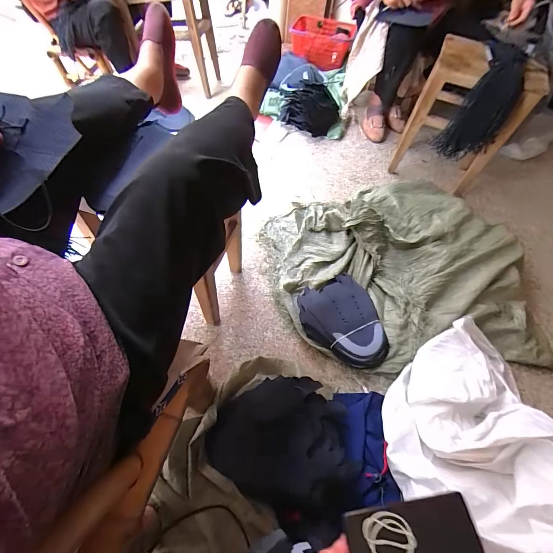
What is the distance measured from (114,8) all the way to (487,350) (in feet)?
6.422

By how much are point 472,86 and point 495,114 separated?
12.9 cm

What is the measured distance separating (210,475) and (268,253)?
2.121ft

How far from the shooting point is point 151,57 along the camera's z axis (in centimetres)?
73.5

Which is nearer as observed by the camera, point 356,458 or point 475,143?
point 356,458

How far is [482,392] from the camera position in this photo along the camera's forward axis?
712 mm

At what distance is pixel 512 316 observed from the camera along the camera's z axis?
0.879m

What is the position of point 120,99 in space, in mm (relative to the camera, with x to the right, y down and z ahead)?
(-315, -357, 608)

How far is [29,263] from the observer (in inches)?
12.60

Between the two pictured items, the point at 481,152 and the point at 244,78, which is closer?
the point at 244,78

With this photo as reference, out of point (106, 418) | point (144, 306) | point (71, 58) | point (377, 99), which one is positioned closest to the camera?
point (106, 418)

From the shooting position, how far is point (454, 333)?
0.791 meters

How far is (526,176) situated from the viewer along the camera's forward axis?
134.1 cm

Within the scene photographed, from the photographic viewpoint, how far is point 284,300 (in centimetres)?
91.3

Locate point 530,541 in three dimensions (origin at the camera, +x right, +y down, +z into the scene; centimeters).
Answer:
(42.5, 44.4, 50.6)

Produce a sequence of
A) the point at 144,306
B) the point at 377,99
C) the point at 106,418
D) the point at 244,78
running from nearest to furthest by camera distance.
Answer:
the point at 106,418, the point at 144,306, the point at 244,78, the point at 377,99

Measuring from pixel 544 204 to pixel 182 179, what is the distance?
149.6 cm

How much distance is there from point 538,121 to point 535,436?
4.887ft

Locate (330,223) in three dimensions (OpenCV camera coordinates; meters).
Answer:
(0.188, -0.185, 1.071)

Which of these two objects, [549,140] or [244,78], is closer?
[244,78]

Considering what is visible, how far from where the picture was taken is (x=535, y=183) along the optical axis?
132.3 cm

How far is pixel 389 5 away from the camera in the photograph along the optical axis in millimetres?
1094

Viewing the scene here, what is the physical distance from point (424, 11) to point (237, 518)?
166.1cm
